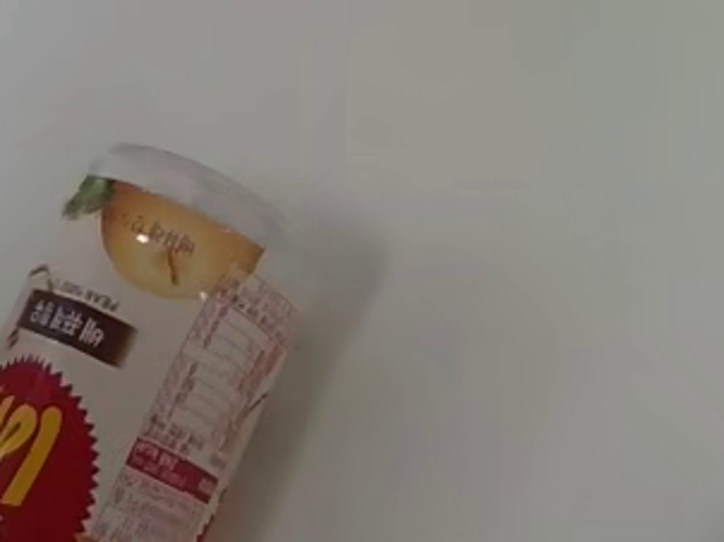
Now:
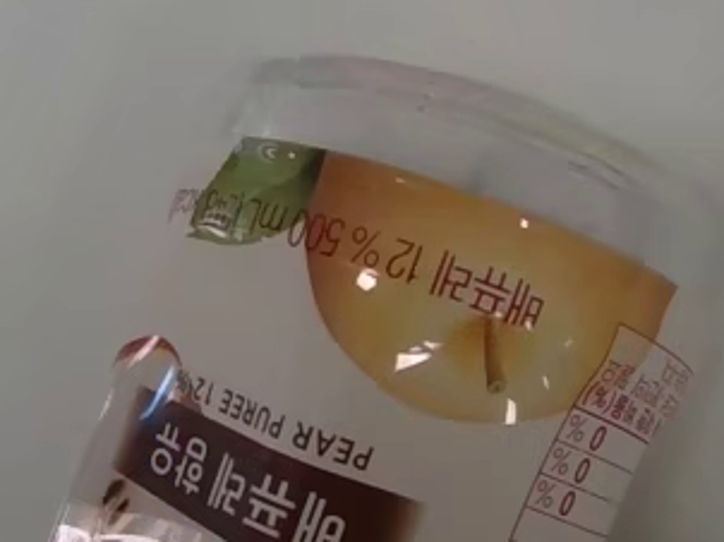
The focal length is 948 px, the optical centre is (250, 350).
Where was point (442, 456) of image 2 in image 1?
[148, 308]
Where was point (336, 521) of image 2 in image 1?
[100, 332]
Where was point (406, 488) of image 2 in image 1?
[132, 321]
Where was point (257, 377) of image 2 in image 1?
[76, 274]
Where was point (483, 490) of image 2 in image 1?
[166, 325]
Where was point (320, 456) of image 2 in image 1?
[95, 303]
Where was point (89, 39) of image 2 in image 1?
[53, 149]
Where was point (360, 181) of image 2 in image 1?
[127, 193]
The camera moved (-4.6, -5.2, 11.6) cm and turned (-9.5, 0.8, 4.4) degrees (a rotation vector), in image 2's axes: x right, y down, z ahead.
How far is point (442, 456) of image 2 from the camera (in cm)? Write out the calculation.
Same point in image 1: (148, 308)
Lens distortion: small
Without the rotation = (148, 308) rotated by (9.5, -0.8, -4.4) degrees = (123, 157)
Parallax in x = 123 - 442 = -319 px
Pixels from centre = 123 - 250 = -127 px
Depth = (focal length × move right - pixels from centre × move ahead) / parallax = (948 × (-4.6) - (-127) × 11.6) / (-319) = (-4360.8 - (-1473.2)) / (-319) = -2887.6 / (-319) = 9.1 cm
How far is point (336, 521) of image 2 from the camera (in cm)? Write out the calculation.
Same point in image 1: (100, 332)
Lens distortion: small
Without the rotation = (100, 332) rotated by (9.5, -0.8, -4.4) degrees = (77, 185)
Parallax in y = 185 - 521 = -336 px
Pixels from centre = 185 - 350 = -165 px
Depth = (focal length × move down - pixels from centre × move ahead) / parallax = (948 × (-5.2) - (-165) × 11.6) / (-336) = (-4929.6 - (-1914)) / (-336) = -3015.6 / (-336) = 9.0 cm
